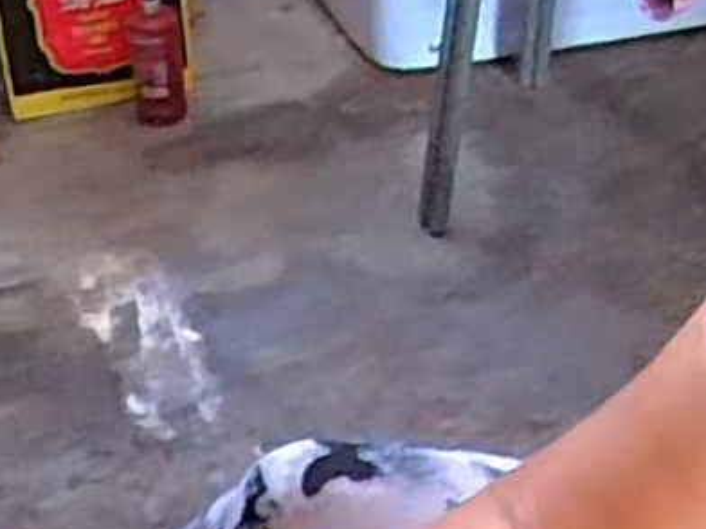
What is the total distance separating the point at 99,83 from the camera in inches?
61.20

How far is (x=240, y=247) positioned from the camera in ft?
4.527

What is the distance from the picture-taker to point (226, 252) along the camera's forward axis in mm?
1371

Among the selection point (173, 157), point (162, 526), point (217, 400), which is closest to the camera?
point (162, 526)

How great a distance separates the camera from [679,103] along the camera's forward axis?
157.4cm

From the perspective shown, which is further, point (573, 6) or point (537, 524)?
point (573, 6)

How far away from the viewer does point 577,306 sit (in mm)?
1324

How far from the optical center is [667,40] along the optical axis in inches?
66.41

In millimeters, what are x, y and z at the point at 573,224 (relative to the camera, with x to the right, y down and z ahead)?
(252, -48, 1433)

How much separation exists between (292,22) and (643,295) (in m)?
0.714

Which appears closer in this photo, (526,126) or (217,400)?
(217,400)

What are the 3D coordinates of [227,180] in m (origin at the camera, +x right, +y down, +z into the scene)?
(-0.152, -0.102, 1.481)

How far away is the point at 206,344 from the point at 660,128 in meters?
0.655

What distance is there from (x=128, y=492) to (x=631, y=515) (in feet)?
2.686

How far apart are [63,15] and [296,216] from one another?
394mm

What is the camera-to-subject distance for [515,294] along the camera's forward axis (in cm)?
134.0

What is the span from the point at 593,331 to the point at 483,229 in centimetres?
20.2

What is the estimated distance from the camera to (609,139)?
1544mm

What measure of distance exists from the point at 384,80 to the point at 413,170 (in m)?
0.199

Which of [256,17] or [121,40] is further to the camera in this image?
[256,17]

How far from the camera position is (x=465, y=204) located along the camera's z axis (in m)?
1.461

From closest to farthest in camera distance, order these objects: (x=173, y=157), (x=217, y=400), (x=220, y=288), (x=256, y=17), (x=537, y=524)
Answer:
(x=537, y=524), (x=217, y=400), (x=220, y=288), (x=173, y=157), (x=256, y=17)

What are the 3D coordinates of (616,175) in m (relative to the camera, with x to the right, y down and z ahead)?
(0.315, -0.108, 1.491)
